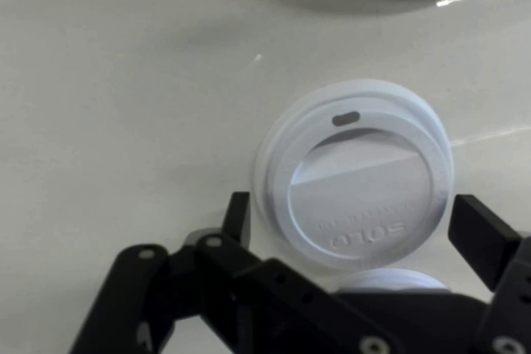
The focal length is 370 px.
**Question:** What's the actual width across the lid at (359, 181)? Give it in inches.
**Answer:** 3.5 in.

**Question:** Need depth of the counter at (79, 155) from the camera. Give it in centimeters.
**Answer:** 17.3 cm.

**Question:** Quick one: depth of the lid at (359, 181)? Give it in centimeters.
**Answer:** 16.4 cm.

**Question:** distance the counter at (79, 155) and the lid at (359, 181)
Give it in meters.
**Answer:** 0.129 m.

